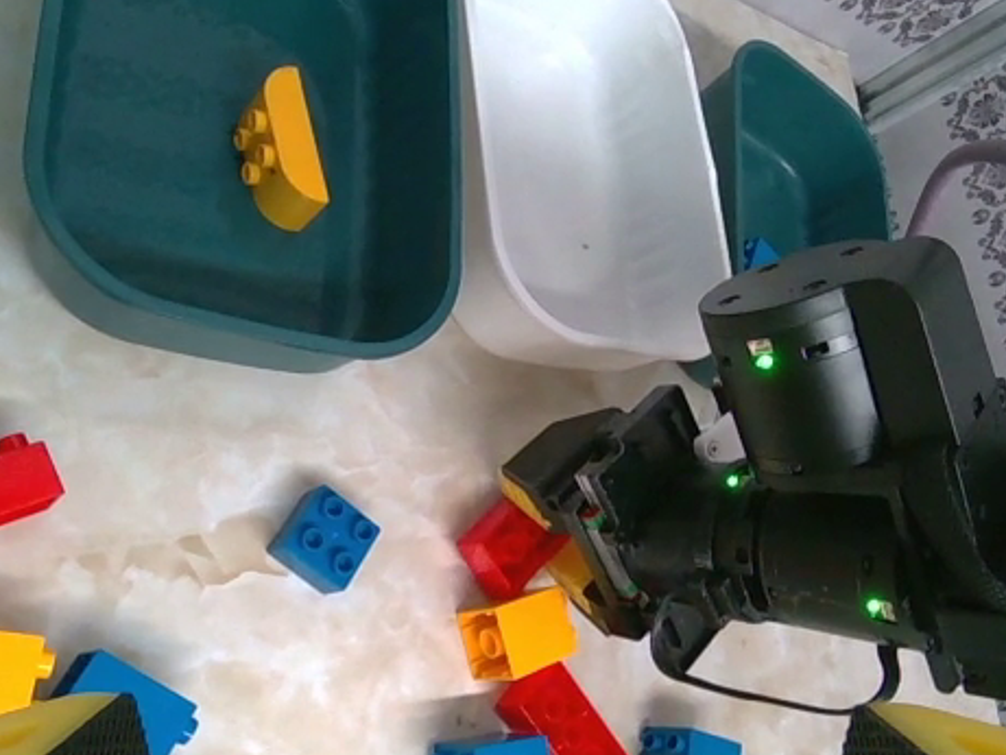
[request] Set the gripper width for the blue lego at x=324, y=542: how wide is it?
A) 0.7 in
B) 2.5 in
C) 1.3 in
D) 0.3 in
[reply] C)
